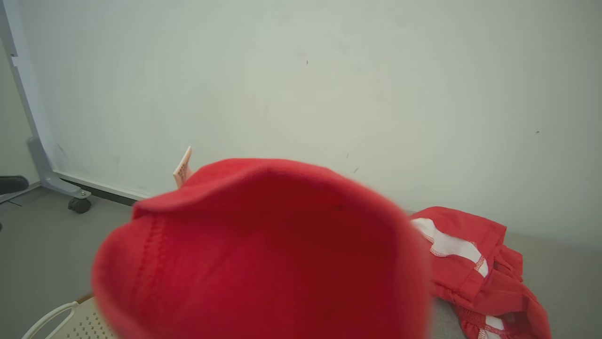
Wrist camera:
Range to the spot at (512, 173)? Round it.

It's about 54 centimetres away.

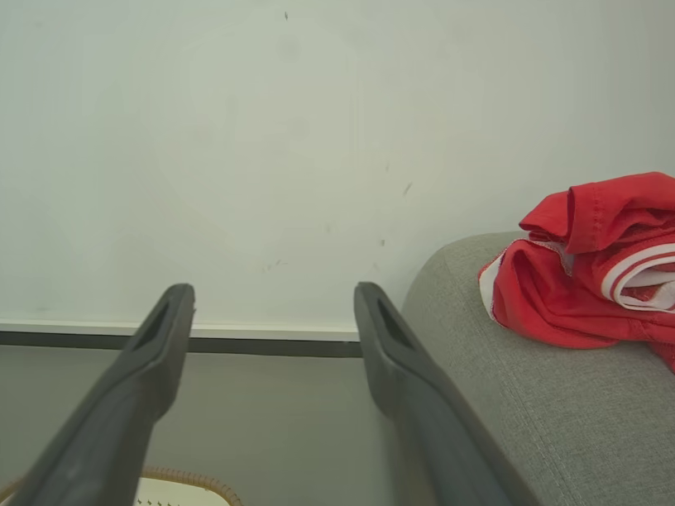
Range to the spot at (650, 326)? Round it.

It's about 30 centimetres away.

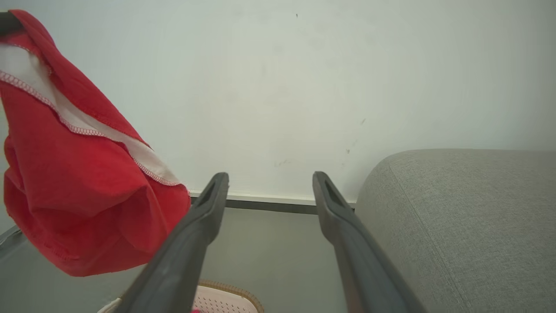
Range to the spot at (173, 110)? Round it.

It's about 62 centimetres away.

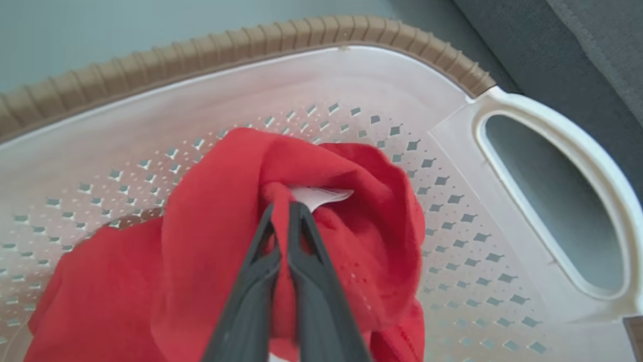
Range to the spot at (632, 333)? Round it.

It's about 15 centimetres away.

